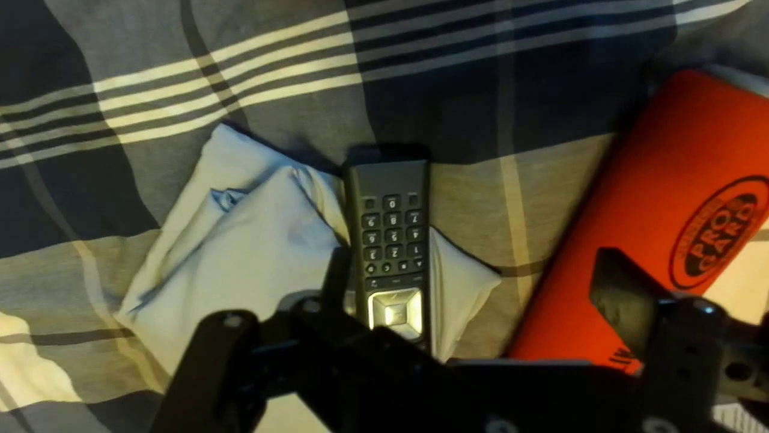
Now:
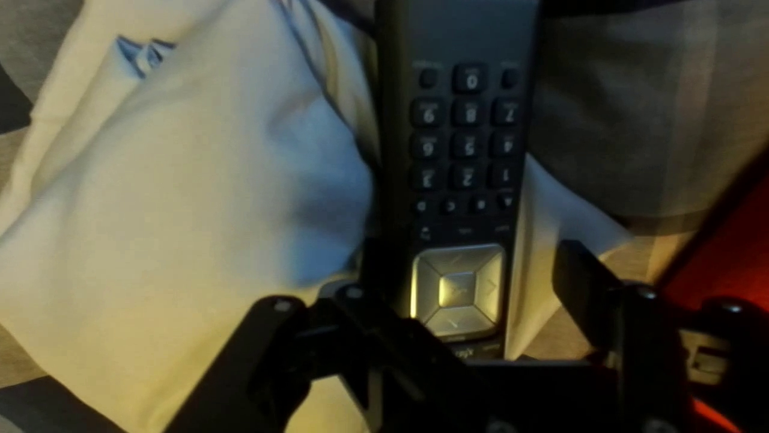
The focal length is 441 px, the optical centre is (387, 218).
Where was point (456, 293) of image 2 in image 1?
[395, 316]
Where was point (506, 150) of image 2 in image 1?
[414, 237]
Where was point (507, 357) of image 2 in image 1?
[436, 356]
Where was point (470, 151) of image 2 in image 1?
[394, 239]
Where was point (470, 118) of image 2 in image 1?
[393, 222]
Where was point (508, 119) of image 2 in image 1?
[414, 221]
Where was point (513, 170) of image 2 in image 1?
[420, 247]
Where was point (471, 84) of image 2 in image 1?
[392, 205]
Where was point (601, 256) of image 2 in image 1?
[487, 291]
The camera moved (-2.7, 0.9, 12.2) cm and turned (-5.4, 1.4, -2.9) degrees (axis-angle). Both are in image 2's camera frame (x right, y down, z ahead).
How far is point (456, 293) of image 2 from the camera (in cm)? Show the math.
Match in image 1: (395, 316)
Lens distortion: small
Corrected for the turn = (395, 316) rotated by (5.4, -1.4, 2.9) degrees = (380, 273)
Parallax in x = 380 - 456 = -76 px
Pixels from centre = 380 - 387 = -7 px
Depth = (focal length * move right - pixels from centre * move ahead) / parallax = (441 * (-2.7) - (-7) * 12.2) / (-76) = (-1190.7 - (-85.4)) / (-76) = -1105.3 / (-76) = 14.5 cm
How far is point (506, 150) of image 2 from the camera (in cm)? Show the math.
Match in image 1: (414, 237)
Lens distortion: small
Corrected for the turn = (414, 237) rotated by (5.4, -1.4, 2.9) degrees = (403, 196)
Parallax in x = 403 - 506 = -103 px
Pixels from centre = 403 - 387 = 16 px
Depth = (focal length * move right - pixels from centre * move ahead) / parallax = (441 * (-2.7) - 16 * 12.2) / (-103) = (-1190.7 - 195.2) / (-103) = -1385.9 / (-103) = 13.5 cm
